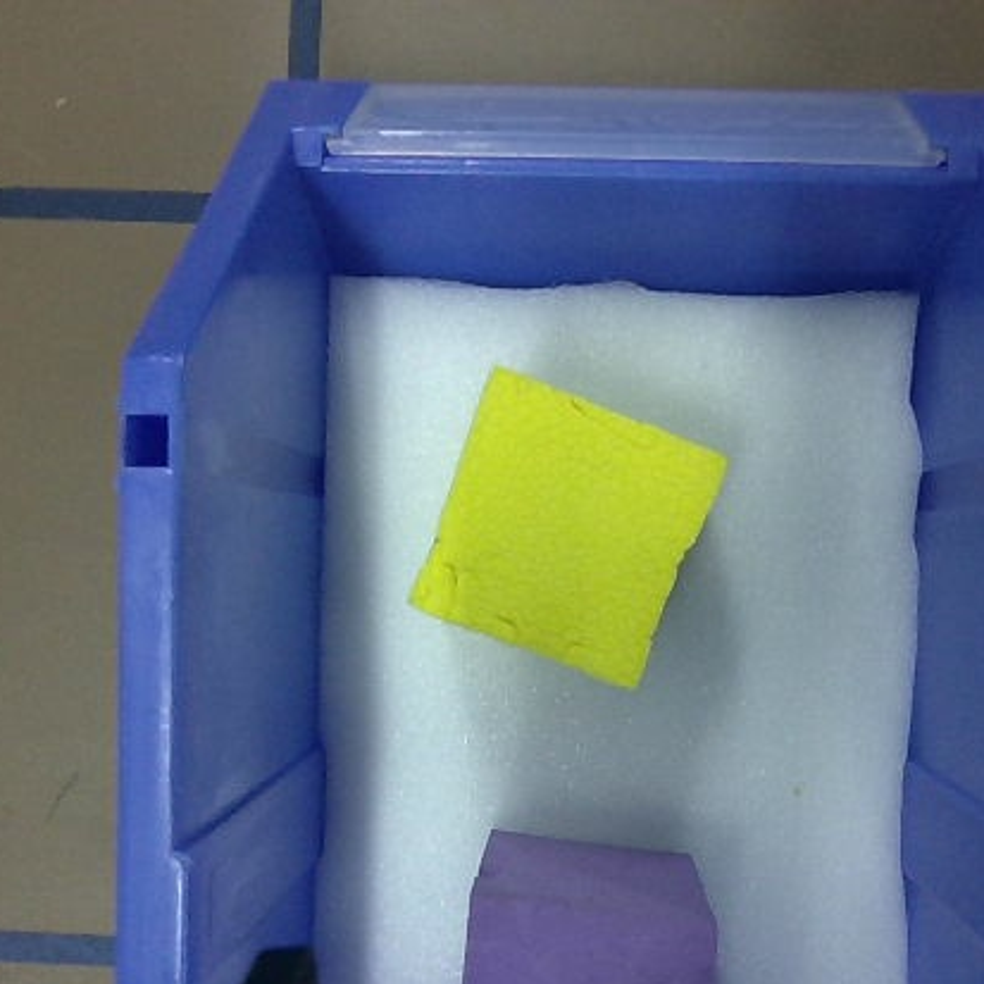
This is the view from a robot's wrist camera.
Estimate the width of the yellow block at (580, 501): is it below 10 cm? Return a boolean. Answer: true
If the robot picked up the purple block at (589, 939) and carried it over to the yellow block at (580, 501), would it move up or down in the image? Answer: up
